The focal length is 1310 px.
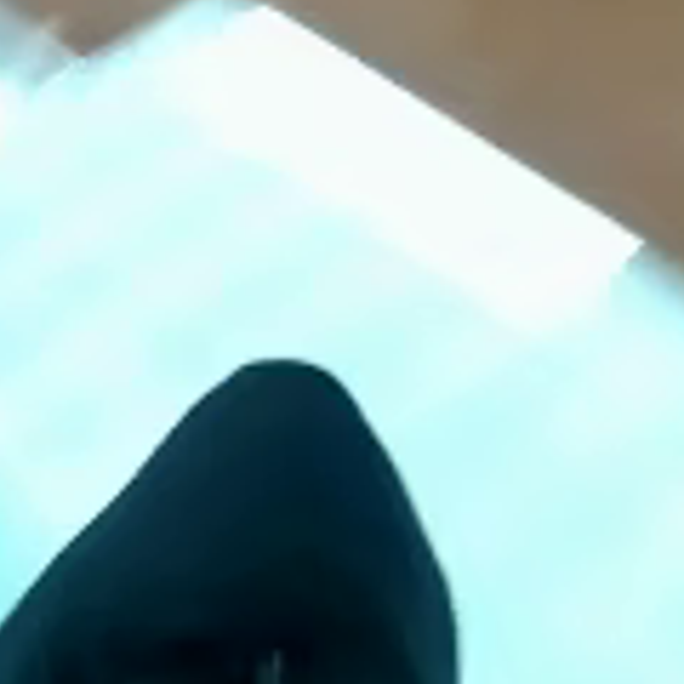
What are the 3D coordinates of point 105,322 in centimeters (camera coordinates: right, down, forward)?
(-13.9, -1.2, 76.2)

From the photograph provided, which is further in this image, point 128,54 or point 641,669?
point 128,54

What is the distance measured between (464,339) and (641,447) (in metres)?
0.11

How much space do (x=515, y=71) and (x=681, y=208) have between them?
0.15 meters

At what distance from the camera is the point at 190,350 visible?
0.75 meters

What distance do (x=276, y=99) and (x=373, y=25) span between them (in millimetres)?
90

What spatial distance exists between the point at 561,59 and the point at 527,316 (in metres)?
0.20

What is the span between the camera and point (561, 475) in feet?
2.25

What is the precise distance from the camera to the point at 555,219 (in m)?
0.78

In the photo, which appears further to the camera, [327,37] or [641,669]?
[327,37]

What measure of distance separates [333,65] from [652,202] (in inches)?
8.97

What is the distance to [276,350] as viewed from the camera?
2.436ft

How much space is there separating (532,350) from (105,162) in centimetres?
30.1

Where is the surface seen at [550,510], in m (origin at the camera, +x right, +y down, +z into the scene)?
(0.106, 0.086, 0.675)

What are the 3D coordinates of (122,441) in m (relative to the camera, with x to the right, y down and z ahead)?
(-0.121, 0.055, 0.713)

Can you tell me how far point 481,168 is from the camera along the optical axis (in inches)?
31.88

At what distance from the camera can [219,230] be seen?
0.80 meters

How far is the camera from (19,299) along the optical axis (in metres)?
0.78

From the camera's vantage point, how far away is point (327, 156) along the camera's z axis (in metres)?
0.82

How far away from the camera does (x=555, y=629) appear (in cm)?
63.5
